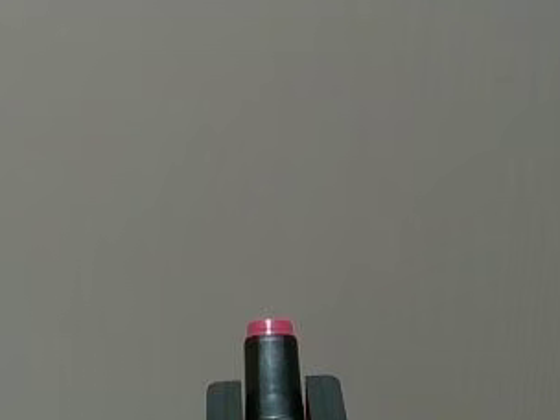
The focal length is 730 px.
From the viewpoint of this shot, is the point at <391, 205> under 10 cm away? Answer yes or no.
No
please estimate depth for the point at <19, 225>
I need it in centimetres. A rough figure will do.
28
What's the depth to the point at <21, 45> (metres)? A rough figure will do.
0.28
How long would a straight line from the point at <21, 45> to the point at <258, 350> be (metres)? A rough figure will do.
0.18
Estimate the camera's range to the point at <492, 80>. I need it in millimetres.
262
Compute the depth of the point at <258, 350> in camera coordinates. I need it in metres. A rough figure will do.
0.16
